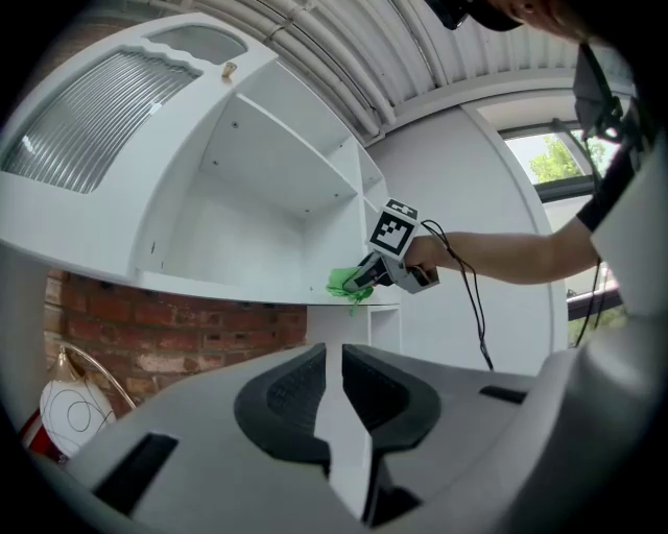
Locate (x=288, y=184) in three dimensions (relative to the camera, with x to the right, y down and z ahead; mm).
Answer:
(-125, -232, 404)

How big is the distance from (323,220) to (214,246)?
0.338 meters

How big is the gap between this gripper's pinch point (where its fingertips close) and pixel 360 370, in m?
0.028

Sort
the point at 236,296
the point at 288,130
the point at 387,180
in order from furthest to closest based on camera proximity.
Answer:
the point at 387,180 → the point at 288,130 → the point at 236,296

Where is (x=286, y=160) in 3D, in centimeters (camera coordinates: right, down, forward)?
(-11.0, -25.2, 32.3)

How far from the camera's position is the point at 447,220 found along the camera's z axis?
33.47 inches

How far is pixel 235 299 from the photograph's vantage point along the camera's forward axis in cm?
15.2

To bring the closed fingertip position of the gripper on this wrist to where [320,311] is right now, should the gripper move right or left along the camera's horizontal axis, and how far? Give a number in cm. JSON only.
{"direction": "left", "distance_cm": 4.6}

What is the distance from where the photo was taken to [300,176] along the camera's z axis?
379 mm

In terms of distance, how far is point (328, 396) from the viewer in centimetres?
41.1

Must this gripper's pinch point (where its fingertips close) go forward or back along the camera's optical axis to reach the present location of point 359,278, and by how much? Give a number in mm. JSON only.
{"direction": "forward", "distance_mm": 185}

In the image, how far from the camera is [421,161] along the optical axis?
100.2cm

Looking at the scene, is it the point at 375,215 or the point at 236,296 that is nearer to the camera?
the point at 236,296

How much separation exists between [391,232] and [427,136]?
148.0 centimetres

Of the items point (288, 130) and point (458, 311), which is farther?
point (458, 311)

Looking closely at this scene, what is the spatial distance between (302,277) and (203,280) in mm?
303

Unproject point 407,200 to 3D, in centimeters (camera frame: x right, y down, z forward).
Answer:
(53.7, -47.7, 103.0)

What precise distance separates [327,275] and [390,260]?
255mm

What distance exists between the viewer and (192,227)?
0.973 feet

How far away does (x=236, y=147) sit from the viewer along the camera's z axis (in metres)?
0.268

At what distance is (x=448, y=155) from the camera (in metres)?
0.874

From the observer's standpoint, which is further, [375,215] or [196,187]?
[375,215]

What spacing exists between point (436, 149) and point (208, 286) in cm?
154.3

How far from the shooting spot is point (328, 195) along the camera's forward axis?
0.460 meters

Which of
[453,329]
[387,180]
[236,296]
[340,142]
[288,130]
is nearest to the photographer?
[236,296]

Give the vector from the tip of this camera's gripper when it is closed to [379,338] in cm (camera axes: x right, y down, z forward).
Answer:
(18.5, 24.7, 50.0)

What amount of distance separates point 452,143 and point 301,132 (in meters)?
1.184
